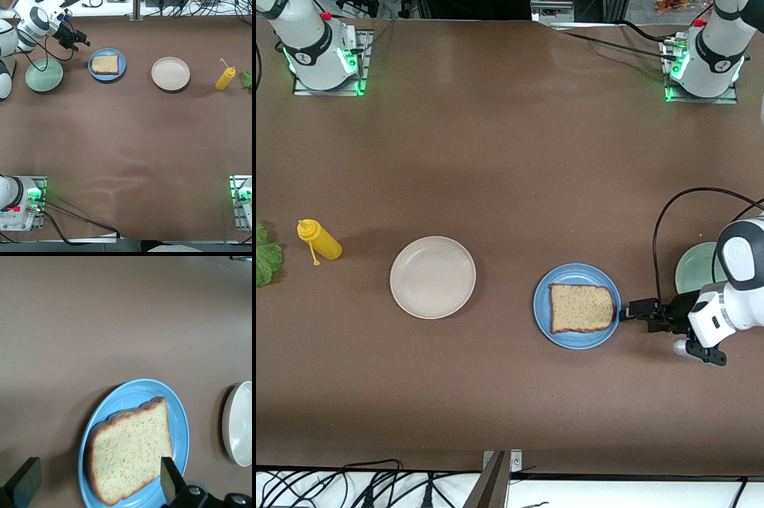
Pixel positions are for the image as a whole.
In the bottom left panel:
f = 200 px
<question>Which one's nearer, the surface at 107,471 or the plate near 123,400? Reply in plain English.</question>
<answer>Out of the surface at 107,471 and the plate near 123,400, closest to the camera is the surface at 107,471.</answer>
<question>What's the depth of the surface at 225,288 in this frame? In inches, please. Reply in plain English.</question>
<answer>The surface at 225,288 has a depth from the camera of 19.6 inches.</answer>
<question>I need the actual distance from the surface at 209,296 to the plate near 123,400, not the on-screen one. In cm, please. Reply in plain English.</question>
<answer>A string stretched from the surface at 209,296 to the plate near 123,400 would measure 32.8 centimeters.</answer>
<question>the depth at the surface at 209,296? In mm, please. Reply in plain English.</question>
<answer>The distance between the lens and the surface at 209,296 is 450 millimeters.</answer>
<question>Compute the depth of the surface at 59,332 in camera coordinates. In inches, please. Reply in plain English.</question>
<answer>Along the camera's viewing axis, the surface at 59,332 is 9.1 inches out.</answer>
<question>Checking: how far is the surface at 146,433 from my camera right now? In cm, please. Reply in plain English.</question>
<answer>The camera sees the surface at 146,433 at a depth of 28.2 centimeters.</answer>
